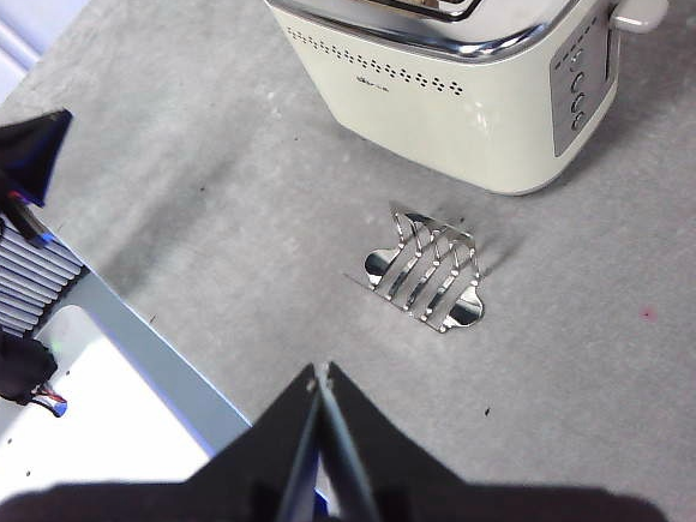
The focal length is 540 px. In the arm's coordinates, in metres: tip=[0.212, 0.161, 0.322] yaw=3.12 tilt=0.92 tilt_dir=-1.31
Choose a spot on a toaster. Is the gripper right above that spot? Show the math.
Toaster: pixel (486, 83)
Where the gripper would land: (470, 519)
Gap right in the picture ≈ 0.054 m
Gap up in the picture ≈ 0.229 m
Picture right, in the arm's axes = (cos(yaw), sin(yaw)) = (cos(3.12), sin(3.12)) = (-1.000, 0.022)
Picture up, in the arm's axes = (-sin(yaw), cos(yaw)) = (-0.022, -1.000)
Move = gap right × picture right + gap up × picture up = 0.054 × (-1.000, 0.022) + 0.229 × (-0.022, -1.000) = (-0.059, -0.228) m
New position = tip + move = (0.212, 0.161) + (-0.059, -0.228) = (0.153, -0.067) m
Length of the move = √((-0.059)² + (-0.228)²) = 0.236 m
Lined up (within 0.02 m)? 0.236 ≥ 0.02, so no
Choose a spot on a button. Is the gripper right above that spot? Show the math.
Button: pixel (577, 59)
Where the gripper would land: (470, 519)
Gap right in the picture ≈ 0.111 m
Gap up in the picture ≈ 0.253 m
Picture right, in the arm's axes = (cos(yaw), sin(yaw)) = (cos(3.12), sin(3.12)) = (-1.000, 0.022)
Picture up, in the arm's axes = (-sin(yaw), cos(yaw)) = (-0.022, -1.000)
Move = gap right × picture right + gap up × picture up = 0.111 × (-1.000, 0.022) + 0.253 × (-0.022, -1.000) = (-0.117, -0.251) m
New position = tip + move = (0.212, 0.161) + (-0.117, -0.251) = (0.095, -0.090) m
Length of the move = √((-0.117)² + (-0.251)²) = 0.277 m
Lined up (within 0.02 m)? 0.277 ≥ 0.02, so no
